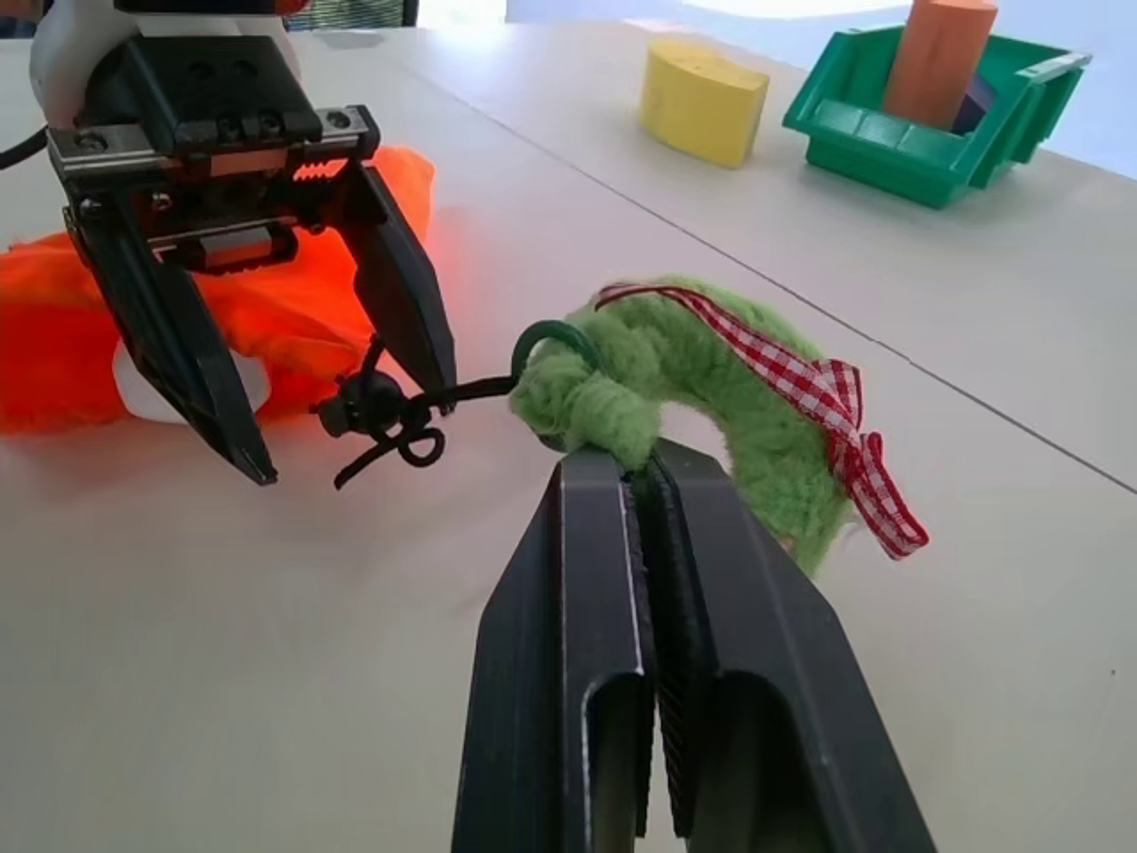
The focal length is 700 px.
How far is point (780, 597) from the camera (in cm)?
6.5
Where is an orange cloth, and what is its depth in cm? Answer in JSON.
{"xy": [63, 338], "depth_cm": 20.0}
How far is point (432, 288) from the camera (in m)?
0.192
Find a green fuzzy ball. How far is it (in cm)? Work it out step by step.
Pixel: (768, 434)
Opposite edges: (568, 332), (902, 498)
Apparent size = sqrt((902 - 568)**2 + (498 - 332)**2) = 373 px
Physical size ~ 5.8 cm
Depth = focal length * physical size / apparent size = 700 * 5.8 / 373 = 10.9 cm
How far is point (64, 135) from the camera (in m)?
0.148
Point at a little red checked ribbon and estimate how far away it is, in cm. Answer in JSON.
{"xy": [837, 418], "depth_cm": 10.9}
